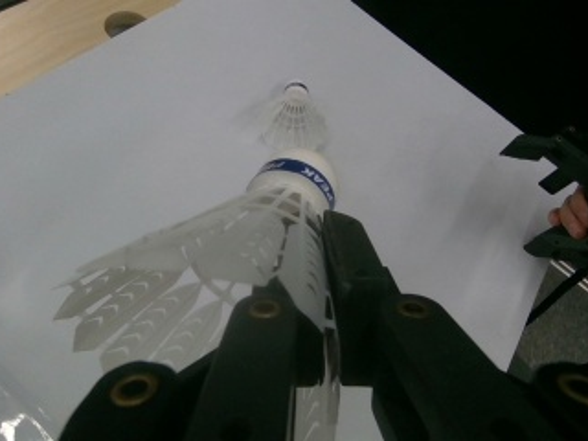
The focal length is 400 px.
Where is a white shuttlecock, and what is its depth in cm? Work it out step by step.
Pixel: (293, 120)
Opposite edges: (263, 116), (322, 116)
Size in pixels = 322 − 263 = 59 px
True size ≈ 6.4 cm
Depth = focal length × true size / size in pixels = 400 × 6.4 / 59 = 43.4 cm
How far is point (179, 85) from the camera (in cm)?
39.2
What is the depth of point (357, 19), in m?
0.507
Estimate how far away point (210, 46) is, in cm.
42.2
